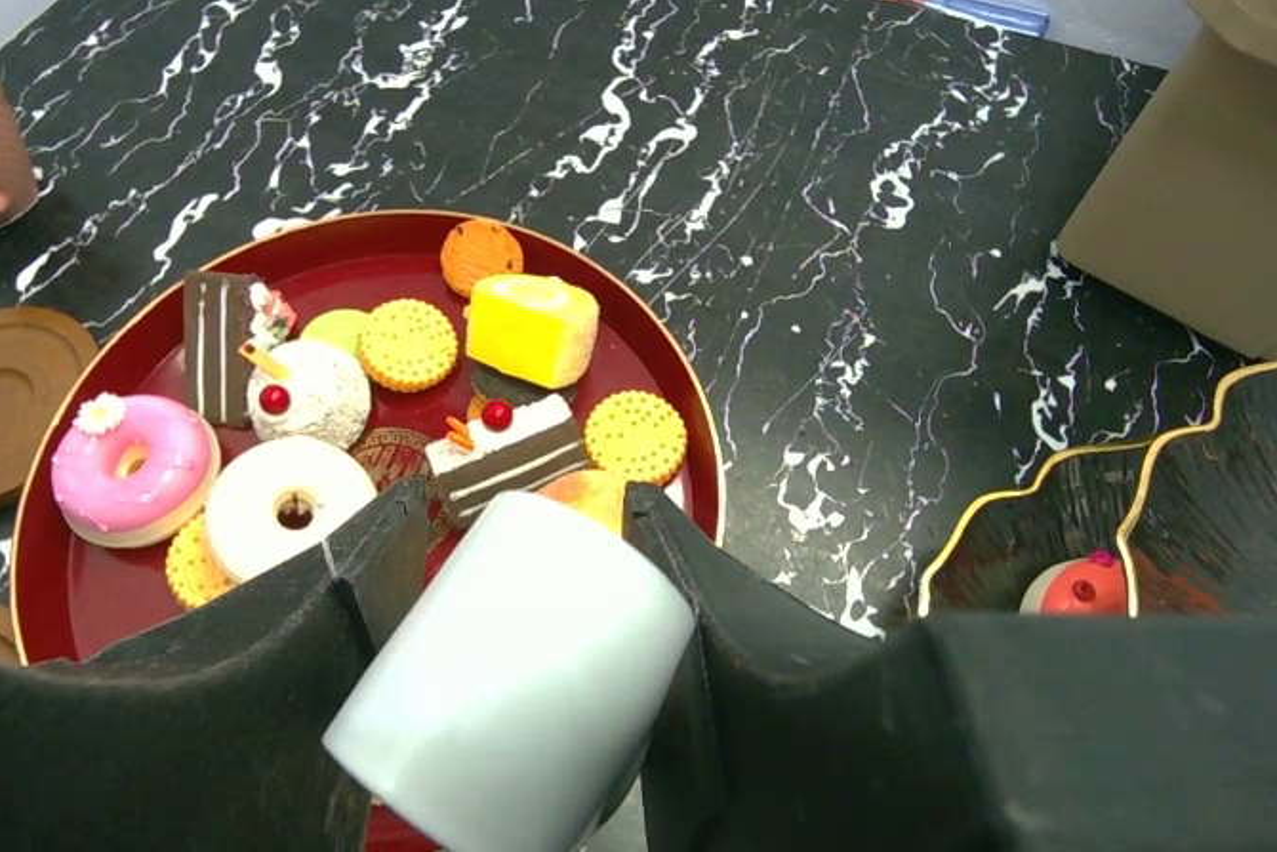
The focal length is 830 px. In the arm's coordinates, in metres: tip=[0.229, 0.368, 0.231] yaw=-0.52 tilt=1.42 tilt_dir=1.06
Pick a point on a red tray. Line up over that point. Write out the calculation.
Red tray: pixel (351, 262)
Going straight down, the gripper lands at: (567, 724)
Error right in the image ≈ -0.110 m
Error up in the image ≈ 0.233 m
Image right, in the arm's axes = (cos(yaw), sin(yaw)) = (cos(-0.52), sin(-0.52)) = (0.868, -0.497)
Image up, in the arm's axes = (-sin(yaw), cos(yaw)) = (0.497, 0.868)
Move = error right × image right + error up × image up = -0.110 × (0.868, -0.497) + 0.233 × (0.497, 0.868) = (0.020, 0.257) m
New position = tip + move = (0.229, 0.368) + (0.020, 0.257) = (0.249, 0.625) m
Distance to move = √(0.020² + 0.257²) = 0.258 m
Lined up before moving (within 0.02 m)? 0.258 ≥ 0.02, so no
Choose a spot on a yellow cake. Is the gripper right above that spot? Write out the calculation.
Yellow cake: pixel (530, 313)
Going straight down, the gripper lands at: (567, 724)
Error right in the image ≈ -0.010 m
Error up in the image ≈ 0.161 m
Image right, in the arm's axes = (cos(yaw), sin(yaw)) = (cos(-0.52), sin(-0.52)) = (0.868, -0.497)
Image up, in the arm's axes = (-sin(yaw), cos(yaw)) = (0.497, 0.868)
Move = error right × image right + error up × image up = -0.010 × (0.868, -0.497) + 0.161 × (0.497, 0.868) = (0.071, 0.145) m
New position = tip + move = (0.229, 0.368) + (0.071, 0.145) = (0.300, 0.513) m
Distance to move = √(0.071² + 0.145²) = 0.161 m
Lined up (within 0.02 m)? 0.161 ≥ 0.02, so no
